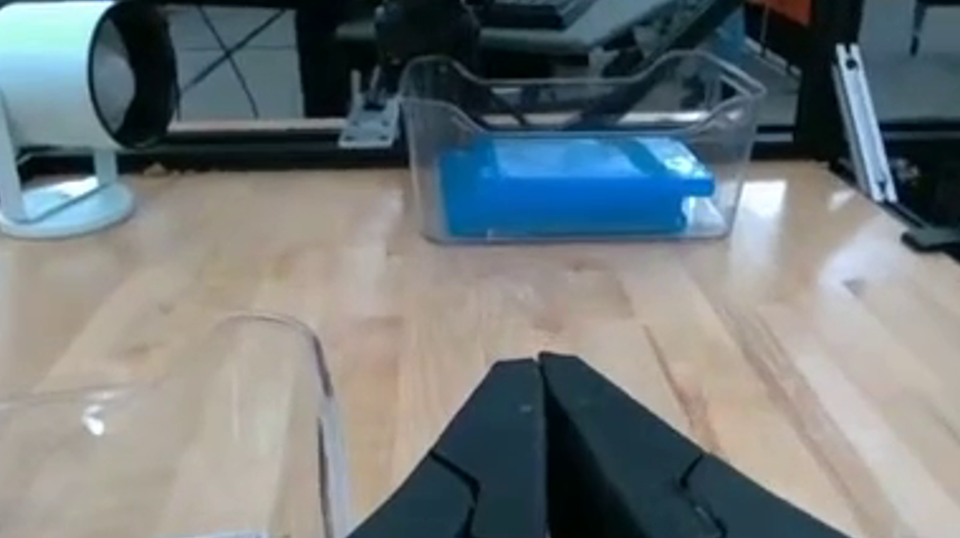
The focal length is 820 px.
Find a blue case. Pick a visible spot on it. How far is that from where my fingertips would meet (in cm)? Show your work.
Where the fingertips would meet: at (529, 376), depth ≈ 11.0 cm
Blue case: at (529, 185), depth ≈ 60.1 cm
Forward = object depth - fingertip depth = 60.1 - 11.0 = 49.1 cm
Right of the fingertips ≈ 4.5 cm
Down from the fingertips ≈ -5.4 cm
Distance = √(forward² + right² + down²) = √(49.1² + 4.5² + (-5.4)²) = 49.6 cm
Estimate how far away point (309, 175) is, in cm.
77.0
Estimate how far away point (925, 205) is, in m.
0.806
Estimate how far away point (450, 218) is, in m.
0.611
